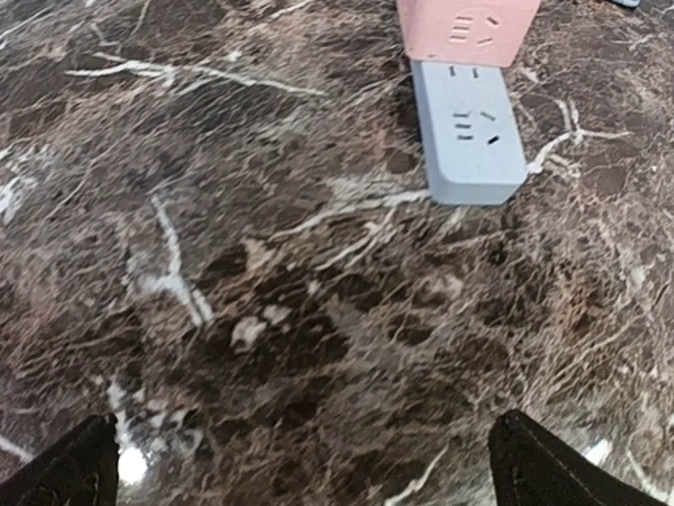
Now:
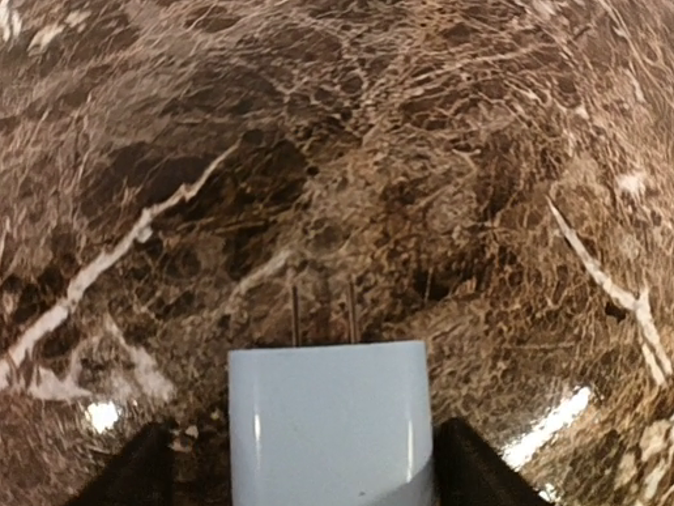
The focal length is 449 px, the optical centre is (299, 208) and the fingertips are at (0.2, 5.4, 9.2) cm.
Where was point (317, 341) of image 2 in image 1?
out of view
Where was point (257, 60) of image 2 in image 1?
[452, 374]
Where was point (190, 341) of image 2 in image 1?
out of view
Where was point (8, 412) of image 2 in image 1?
out of view
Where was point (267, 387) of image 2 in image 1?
out of view
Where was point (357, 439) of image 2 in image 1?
out of view
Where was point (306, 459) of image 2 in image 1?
out of view
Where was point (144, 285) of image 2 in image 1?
out of view
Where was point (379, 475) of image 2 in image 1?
out of view
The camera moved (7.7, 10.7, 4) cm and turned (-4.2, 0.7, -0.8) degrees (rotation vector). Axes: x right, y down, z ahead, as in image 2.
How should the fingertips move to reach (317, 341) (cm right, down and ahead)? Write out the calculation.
Same point in image 1: out of view, so can't triangulate
Depth by eye ≈ 11.0 cm
Right of the camera ≈ 0.5 cm
Down from the camera ≈ 3.4 cm
Offset = (right, down, depth) − fingertips = (0.5, 3.4, 11.0) − (0.2, 5.4, 9.2) = (0.3, -2.0, 1.8) cm
Between the fingers? no
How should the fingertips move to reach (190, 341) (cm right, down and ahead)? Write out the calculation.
Same point in image 1: out of view, so can't triangulate
Depth by eye ≈ 11.0 cm
Right of the camera ≈ -2.8 cm
Down from the camera ≈ 3.4 cm
Offset = (right, down, depth) − fingertips = (-2.8, 3.4, 11.0) − (0.2, 5.4, 9.2) = (-3.0, -2.0, 1.8) cm
Between the fingers? no
